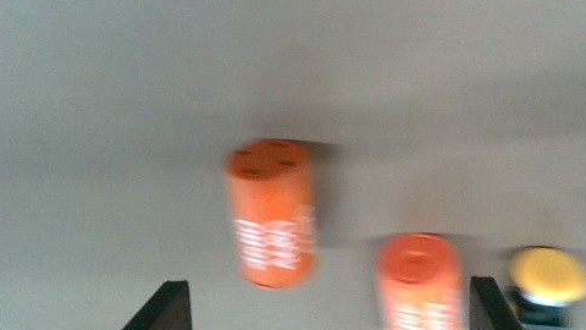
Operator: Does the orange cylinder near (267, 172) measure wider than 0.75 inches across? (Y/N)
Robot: Y
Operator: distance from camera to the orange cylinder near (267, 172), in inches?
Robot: about 10.1 inches
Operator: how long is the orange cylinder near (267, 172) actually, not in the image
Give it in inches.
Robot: about 3.5 inches
